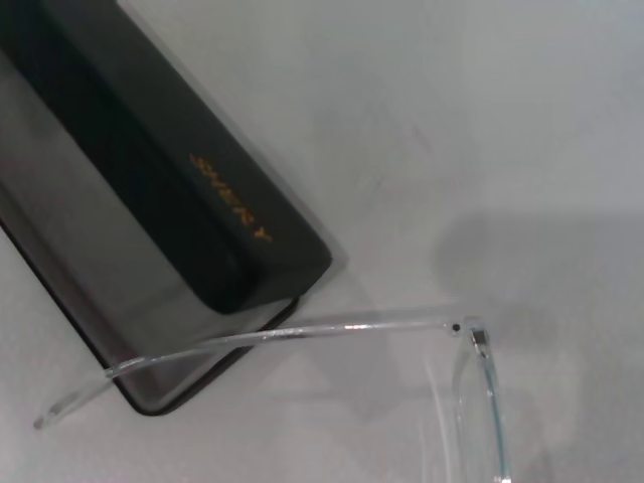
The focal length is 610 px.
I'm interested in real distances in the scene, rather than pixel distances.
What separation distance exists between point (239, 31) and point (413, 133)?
7.4cm

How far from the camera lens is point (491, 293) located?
20.3 cm

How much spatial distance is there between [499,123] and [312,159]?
6.5 cm

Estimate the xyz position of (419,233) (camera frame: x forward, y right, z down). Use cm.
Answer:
(20.8, 3.1, -0.3)

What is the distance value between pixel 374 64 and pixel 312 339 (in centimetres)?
9.9

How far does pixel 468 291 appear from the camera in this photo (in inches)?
8.04

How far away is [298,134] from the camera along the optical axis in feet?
0.711

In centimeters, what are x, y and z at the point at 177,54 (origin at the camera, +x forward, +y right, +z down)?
(22.4, -5.5, -6.9)

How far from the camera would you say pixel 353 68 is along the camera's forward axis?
21.6cm

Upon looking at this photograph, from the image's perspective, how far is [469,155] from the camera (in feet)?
0.682

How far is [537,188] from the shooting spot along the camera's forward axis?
20.3 cm

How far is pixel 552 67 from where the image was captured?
20.7cm

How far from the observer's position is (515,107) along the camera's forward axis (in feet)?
0.680

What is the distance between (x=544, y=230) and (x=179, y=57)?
0.143 metres

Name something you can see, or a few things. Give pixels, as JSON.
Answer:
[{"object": "case", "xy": [216, 215]}]
